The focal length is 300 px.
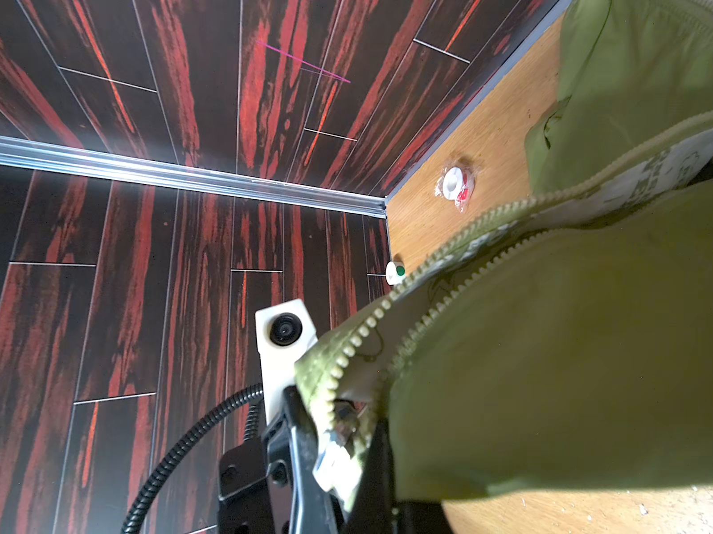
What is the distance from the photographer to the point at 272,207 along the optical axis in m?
0.796

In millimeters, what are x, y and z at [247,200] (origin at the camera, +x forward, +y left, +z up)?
(778, 261, 154)

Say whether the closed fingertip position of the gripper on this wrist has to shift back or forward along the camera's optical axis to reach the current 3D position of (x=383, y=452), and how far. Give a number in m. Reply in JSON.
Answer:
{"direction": "back", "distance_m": 0.017}

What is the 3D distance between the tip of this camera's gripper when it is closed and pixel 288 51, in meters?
0.502

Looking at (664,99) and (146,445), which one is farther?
(146,445)

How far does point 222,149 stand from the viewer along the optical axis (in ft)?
2.157

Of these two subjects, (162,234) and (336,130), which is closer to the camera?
(336,130)

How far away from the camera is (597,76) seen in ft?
0.909

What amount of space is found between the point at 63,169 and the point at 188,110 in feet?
1.005

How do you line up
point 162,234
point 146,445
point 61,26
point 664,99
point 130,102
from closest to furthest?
point 664,99
point 61,26
point 130,102
point 146,445
point 162,234

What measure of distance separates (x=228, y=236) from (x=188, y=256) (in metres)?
0.090

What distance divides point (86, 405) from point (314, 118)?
619mm

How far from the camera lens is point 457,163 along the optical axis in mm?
550

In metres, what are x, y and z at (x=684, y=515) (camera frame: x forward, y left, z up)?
(0.238, -0.300, -0.214)

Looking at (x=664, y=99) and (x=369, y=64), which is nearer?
(x=664, y=99)

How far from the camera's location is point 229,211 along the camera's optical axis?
2.479ft

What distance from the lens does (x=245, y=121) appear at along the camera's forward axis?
580 mm

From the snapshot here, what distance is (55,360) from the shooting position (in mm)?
582

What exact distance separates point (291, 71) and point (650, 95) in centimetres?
45.6

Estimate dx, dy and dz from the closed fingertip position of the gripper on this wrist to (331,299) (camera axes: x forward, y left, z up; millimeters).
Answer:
(693, 68, -30)

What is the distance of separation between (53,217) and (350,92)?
0.598m

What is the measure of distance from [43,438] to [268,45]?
2.221ft

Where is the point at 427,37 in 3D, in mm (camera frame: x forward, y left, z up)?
(427, -107, 317)

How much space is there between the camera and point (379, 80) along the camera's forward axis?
0.495m

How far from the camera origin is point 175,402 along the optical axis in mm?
620

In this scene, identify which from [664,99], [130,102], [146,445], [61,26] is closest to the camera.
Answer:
[664,99]

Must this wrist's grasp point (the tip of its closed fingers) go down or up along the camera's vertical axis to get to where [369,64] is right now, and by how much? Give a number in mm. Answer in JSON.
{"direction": "up", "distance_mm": 348}
